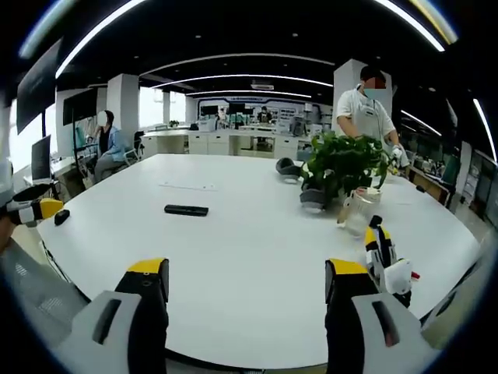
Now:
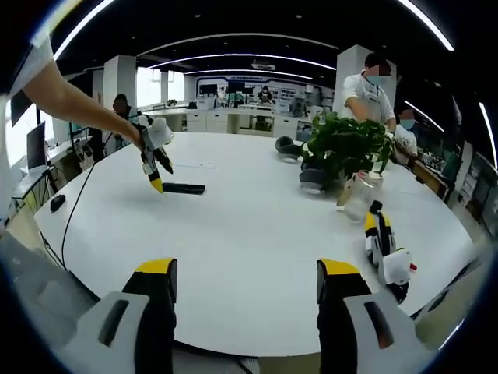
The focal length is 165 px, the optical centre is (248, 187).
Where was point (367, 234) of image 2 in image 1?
[367, 249]
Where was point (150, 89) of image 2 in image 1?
[153, 110]
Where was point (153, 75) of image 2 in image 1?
[155, 95]
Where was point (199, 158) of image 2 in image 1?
[202, 181]
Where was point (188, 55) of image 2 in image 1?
[189, 76]
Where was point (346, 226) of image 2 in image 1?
[347, 242]
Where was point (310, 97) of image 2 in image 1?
[309, 115]
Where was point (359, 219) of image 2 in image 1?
[359, 234]
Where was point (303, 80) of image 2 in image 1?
[301, 99]
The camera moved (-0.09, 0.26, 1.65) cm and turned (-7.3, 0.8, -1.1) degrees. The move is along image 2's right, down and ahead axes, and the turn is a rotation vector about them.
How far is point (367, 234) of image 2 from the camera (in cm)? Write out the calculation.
In image 1: (367, 249)
Lens distortion: too large to triangulate
Depth: about 29.5 cm
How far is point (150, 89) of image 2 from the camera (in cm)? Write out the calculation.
In image 1: (153, 110)
Lens distortion: too large to triangulate
Depth: about 298.8 cm
